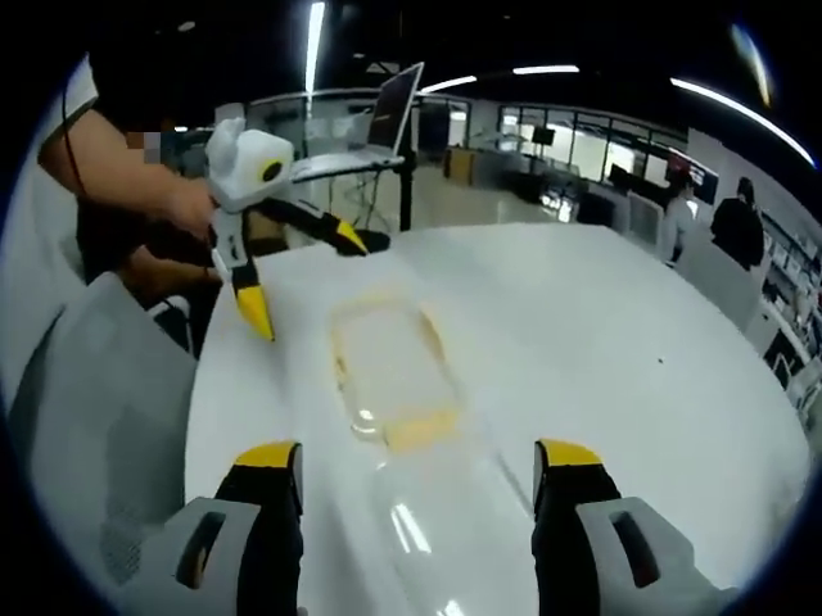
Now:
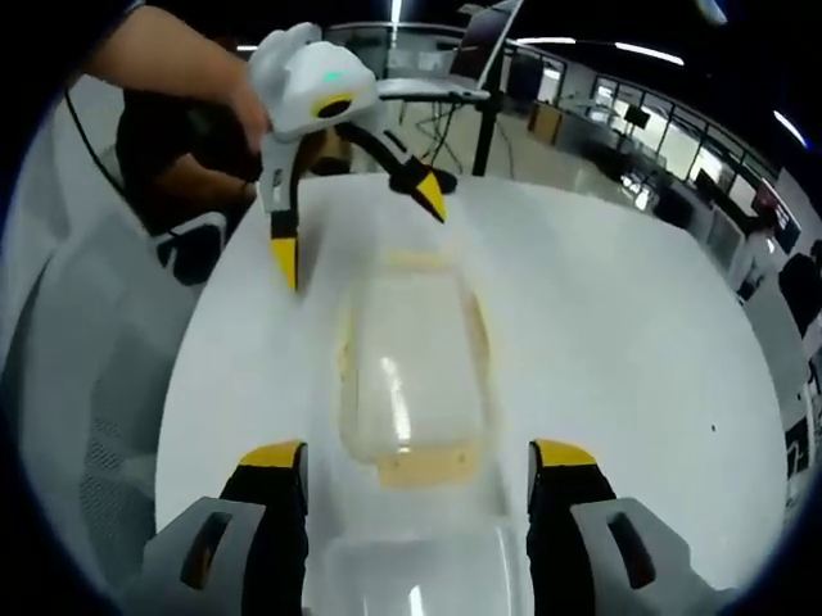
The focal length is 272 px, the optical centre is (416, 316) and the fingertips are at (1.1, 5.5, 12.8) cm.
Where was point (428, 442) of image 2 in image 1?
[416, 418]
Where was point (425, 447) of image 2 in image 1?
[415, 422]
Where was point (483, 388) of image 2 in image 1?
[448, 379]
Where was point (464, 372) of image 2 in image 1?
[429, 369]
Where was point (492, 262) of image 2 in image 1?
[431, 291]
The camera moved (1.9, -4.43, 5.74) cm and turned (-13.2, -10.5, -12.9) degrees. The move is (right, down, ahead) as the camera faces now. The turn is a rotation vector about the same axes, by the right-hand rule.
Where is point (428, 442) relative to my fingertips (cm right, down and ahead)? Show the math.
Same point in image 1: (416, 418)
Lens distortion: small
Corrected for the turn = (416, 418) rotated by (13.2, 10.5, 12.9) degrees = (450, 355)
Disparity in y = 355 - 442 = -87 px
Pixels from centre = 355 - 316 = 39 px
Depth = (focal length * move down - pixels from centre * move ahead) / disparity = (272 * (-4.43) - 39 * 5.74) / (-87) = (-1204.96 - 223.86) / (-87) = -1428.82 / (-87) = 16.4 cm
Right of the camera ≈ 0.8 cm
Down from the camera ≈ 8.3 cm
From the fingertips = (right, down, depth) - fingertips = (0.8, 8.3, 16.4) - (1.1, 5.5, 12.8) = (-0.3, 2.8, 3.6) cm
If I closed now, would that point be between the fingertips? no
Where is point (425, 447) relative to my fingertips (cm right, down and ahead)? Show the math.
Same point in image 1: (415, 422)
Lens distortion: small
Corrected for the turn = (415, 422) rotated by (13.2, 10.5, 12.9) degrees = (448, 358)
Disparity in y = 358 - 447 = -89 px
Pixels from centre = 358 - 316 = 42 px
Depth = (focal length * move down - pixels from centre * move ahead) / disparity = (272 * (-4.43) - 42 * 5.74) / (-89) = (-1204.96 - 241.08) / (-89) = -1446.04 / (-89) = 16.2 cm
Right of the camera ≈ 0.6 cm
Down from the camera ≈ 8.5 cm
From the fingertips = (right, down, depth) - fingertips = (0.6, 8.5, 16.2) - (1.1, 5.5, 12.8) = (-0.5, 3.0, 3.4) cm
If I closed now, would that point be between the fingertips? no
